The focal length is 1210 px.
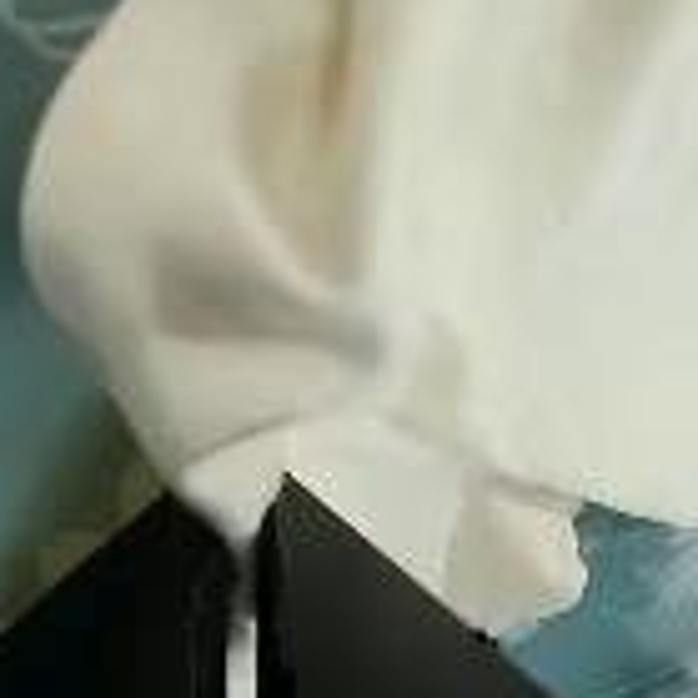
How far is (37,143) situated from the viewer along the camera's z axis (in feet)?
0.513

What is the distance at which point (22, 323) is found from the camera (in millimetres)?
173

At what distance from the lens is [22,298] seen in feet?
0.557

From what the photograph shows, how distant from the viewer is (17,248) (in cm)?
16.4

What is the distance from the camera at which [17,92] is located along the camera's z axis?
0.150 m

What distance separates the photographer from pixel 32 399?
18.3 cm
